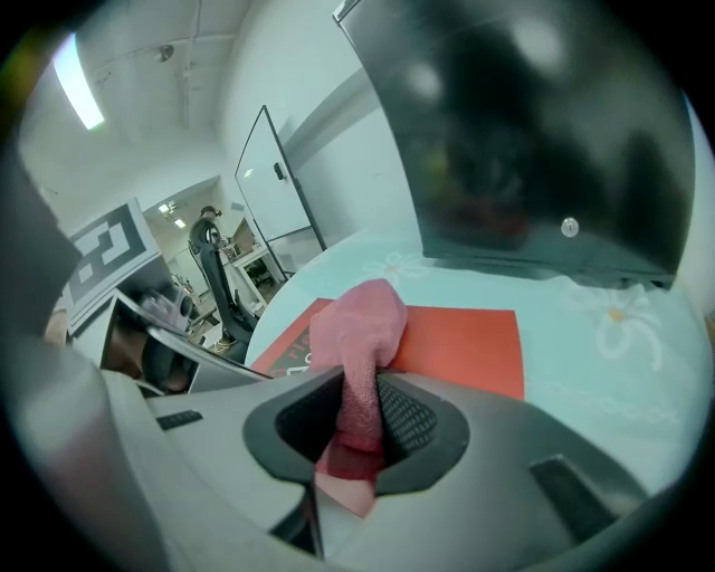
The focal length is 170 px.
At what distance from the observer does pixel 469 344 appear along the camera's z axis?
11.0 cm

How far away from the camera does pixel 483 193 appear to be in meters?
0.16

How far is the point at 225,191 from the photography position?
198.1 cm

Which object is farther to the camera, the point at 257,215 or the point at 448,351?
the point at 257,215

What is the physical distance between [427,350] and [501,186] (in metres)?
0.19

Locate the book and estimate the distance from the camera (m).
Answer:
[469, 348], 0.108 m

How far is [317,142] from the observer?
3.042 feet

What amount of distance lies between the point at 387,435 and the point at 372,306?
0.09 meters

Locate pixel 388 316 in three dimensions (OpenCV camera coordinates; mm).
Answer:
(22, 25, 126)

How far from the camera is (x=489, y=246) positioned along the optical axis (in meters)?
0.18

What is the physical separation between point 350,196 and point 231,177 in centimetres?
230.5

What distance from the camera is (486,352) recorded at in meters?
0.10

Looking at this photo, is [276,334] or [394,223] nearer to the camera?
[276,334]

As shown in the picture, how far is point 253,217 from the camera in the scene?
169.3cm

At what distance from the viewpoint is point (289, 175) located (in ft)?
2.88

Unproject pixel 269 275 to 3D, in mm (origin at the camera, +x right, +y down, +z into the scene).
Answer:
(-1746, -162, 3039)

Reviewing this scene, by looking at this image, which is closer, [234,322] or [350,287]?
[350,287]

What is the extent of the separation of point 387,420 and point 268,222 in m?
1.78

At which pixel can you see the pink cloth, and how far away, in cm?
[363,325], 11.9 cm
